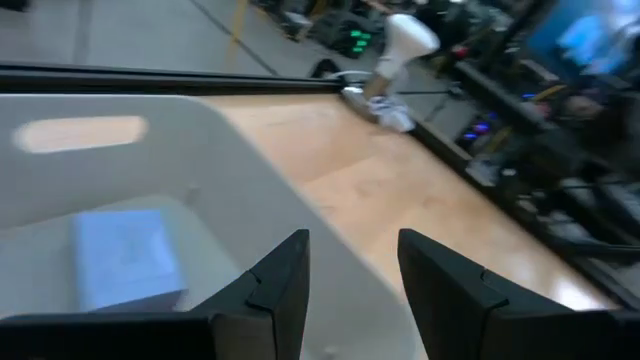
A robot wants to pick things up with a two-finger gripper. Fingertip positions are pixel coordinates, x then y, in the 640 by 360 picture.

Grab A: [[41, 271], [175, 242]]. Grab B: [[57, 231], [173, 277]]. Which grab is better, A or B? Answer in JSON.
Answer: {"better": "A", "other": "blocked"}

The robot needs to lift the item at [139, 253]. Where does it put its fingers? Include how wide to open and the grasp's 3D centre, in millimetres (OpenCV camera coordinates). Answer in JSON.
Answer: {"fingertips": [[44, 288], [182, 264]], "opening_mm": 66, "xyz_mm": [-111, 51, 178]}

